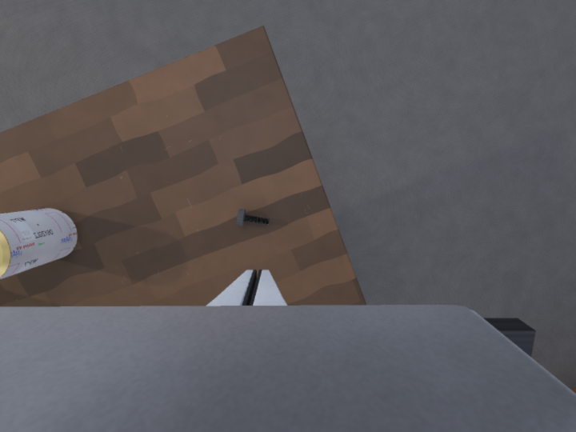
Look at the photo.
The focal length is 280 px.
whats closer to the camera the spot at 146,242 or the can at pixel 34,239 The can at pixel 34,239.
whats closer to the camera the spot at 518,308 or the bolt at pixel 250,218 The bolt at pixel 250,218.
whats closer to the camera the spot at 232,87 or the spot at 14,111 The spot at 232,87.
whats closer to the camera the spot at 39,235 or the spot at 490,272 The spot at 39,235.
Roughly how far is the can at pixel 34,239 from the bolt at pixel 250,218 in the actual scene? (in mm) Around 258 millimeters.
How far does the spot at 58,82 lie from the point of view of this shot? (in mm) Around 1070 millimeters.
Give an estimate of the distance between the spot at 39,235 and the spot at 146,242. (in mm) Around 120 millimeters.
